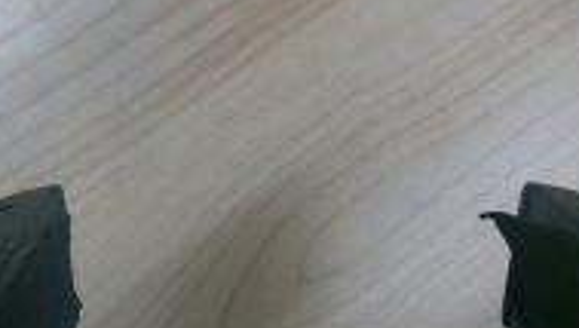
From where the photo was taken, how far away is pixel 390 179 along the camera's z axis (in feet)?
0.520

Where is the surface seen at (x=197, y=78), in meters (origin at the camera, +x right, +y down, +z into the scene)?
(-0.021, -0.019, 0.155)

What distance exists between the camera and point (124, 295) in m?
0.147

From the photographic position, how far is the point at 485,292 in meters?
0.158

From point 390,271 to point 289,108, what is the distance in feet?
0.146

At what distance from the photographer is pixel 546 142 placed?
164 millimetres

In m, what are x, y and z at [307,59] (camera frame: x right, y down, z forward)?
(0.004, -0.024, 0.159)

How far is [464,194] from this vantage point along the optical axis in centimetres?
16.0

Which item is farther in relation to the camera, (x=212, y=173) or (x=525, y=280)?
(x=212, y=173)

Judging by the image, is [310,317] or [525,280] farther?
[310,317]

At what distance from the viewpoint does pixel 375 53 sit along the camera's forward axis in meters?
0.161

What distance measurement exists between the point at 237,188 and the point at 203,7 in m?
0.042

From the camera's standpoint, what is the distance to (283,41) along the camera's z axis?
15.8 cm

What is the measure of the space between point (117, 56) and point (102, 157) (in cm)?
2.3

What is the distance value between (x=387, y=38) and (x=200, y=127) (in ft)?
0.159

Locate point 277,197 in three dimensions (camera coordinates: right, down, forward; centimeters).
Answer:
(-0.3, 0.8, 15.4)

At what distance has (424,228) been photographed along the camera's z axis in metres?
0.158

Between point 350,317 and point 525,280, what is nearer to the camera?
point 525,280

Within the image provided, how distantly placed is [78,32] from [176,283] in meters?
0.061

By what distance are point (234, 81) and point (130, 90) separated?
0.94 inches

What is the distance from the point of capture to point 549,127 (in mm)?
165
